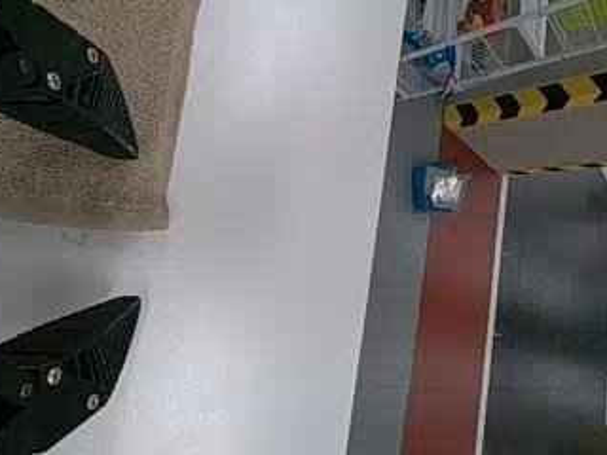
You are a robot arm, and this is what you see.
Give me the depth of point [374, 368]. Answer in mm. 1722 millimetres
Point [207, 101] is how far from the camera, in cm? 23.1 centimetres
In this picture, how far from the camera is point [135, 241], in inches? 7.9 inches
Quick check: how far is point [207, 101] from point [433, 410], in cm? 220.3 centimetres
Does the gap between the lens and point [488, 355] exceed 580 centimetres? no
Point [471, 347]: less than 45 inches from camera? no
